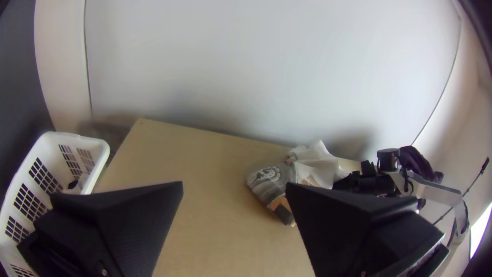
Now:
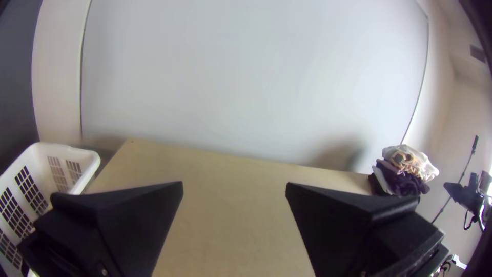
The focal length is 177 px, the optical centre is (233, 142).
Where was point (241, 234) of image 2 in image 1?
[242, 228]
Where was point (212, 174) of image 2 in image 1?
[221, 160]
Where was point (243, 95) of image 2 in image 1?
[257, 76]
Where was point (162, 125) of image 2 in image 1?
[172, 103]
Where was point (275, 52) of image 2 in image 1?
[295, 33]
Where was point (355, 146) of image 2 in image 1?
[367, 138]
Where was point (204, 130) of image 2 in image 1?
[215, 108]
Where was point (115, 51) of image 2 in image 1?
[119, 30]
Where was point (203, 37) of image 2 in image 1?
[215, 14]
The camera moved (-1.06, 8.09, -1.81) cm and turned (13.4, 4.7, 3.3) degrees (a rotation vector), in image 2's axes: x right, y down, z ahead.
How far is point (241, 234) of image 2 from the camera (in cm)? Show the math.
In image 1: (242, 228)
Lens distortion: too large to triangulate
Estimated depth ≈ 32.8 cm
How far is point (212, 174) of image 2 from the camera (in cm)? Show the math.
In image 1: (221, 160)
Lens distortion: small
Without the rotation = (221, 160) rotated by (-13.4, -4.7, -3.3) degrees = (208, 205)
Parallax in y = 205 − 174 = 31 px
Pixels from centre = 205 − 142 = 63 px
Depth = (focal length × move down − pixels from centre × move ahead) ÷ parallax = (177 × 8.09 − 63 × (-1.81)) ÷ 31 = (1431.93 − (-114.03)) ÷ 31 = 1545.96 ÷ 31 = 49.9 cm
